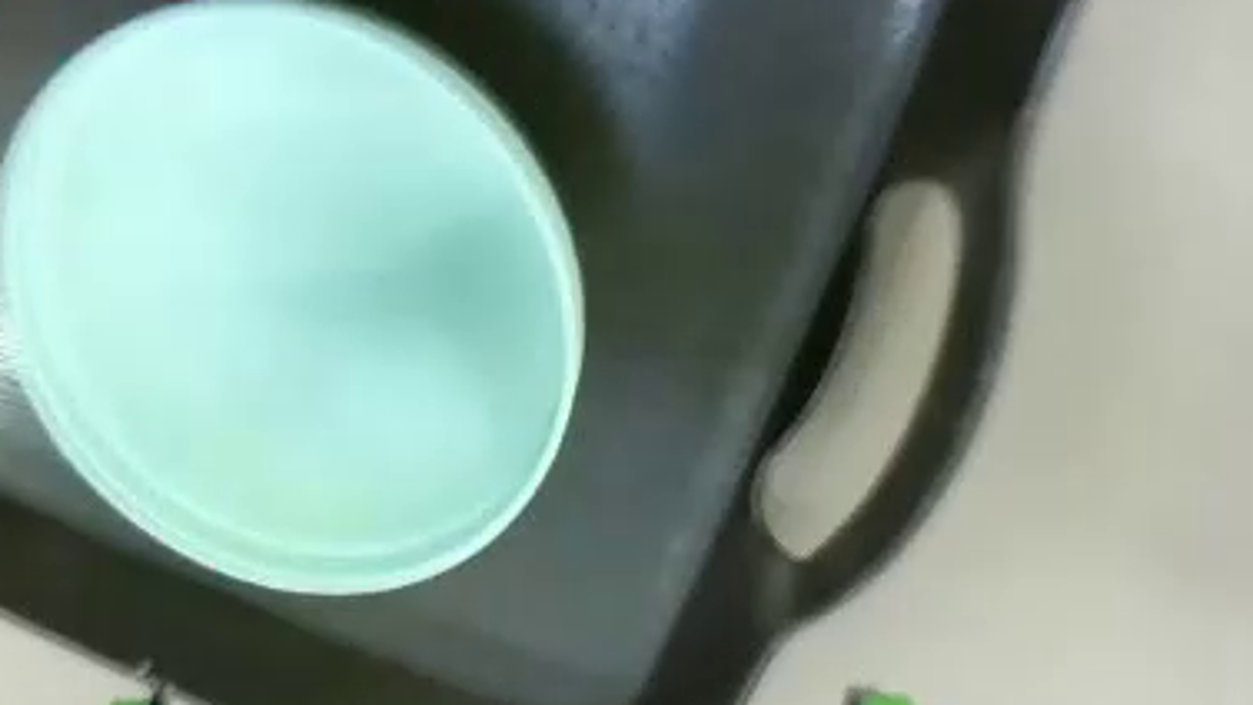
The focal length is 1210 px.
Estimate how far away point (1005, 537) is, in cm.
25.8
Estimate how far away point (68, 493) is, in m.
0.320
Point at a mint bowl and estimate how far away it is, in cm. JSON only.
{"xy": [294, 284], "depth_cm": 26.0}
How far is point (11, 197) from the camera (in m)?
0.215
